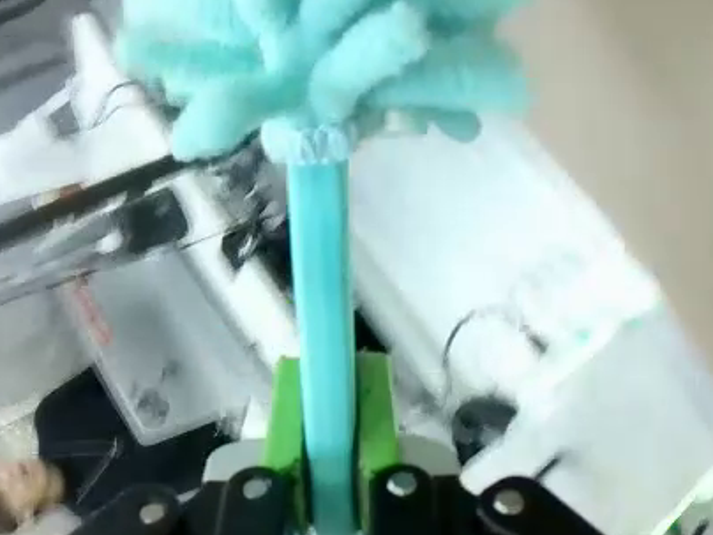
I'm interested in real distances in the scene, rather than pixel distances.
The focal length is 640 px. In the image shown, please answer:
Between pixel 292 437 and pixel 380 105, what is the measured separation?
6.5cm

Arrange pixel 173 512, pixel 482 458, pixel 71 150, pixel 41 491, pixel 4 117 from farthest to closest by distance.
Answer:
pixel 4 117, pixel 41 491, pixel 71 150, pixel 482 458, pixel 173 512

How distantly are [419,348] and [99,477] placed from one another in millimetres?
894

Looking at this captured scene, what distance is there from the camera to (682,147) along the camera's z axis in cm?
22.2

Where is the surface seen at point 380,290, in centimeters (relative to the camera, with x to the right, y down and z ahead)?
(2.9, 2.7, 76.0)

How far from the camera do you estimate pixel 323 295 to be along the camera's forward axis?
11.2 centimetres

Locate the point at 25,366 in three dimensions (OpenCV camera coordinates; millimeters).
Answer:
(-1537, 474, 2690)

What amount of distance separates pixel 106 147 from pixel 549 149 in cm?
80.8

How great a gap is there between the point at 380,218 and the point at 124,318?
549 mm

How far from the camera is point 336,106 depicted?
96 mm

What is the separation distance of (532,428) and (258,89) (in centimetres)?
34.5

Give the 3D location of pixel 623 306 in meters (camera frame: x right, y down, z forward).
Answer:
(0.202, 0.030, 0.456)

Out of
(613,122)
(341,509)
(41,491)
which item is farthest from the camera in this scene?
(41,491)

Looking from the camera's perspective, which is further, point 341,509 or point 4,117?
point 4,117

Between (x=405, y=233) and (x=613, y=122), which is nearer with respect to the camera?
(x=613, y=122)

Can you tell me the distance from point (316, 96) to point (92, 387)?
4.882ft

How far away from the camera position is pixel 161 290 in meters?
1.119

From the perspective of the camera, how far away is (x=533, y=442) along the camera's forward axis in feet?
1.230

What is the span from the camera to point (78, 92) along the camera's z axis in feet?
3.383

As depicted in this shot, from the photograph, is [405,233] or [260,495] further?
[405,233]

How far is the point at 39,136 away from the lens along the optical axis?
0.970 meters

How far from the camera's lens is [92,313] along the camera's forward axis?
39.05 inches

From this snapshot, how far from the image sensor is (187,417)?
0.969 meters
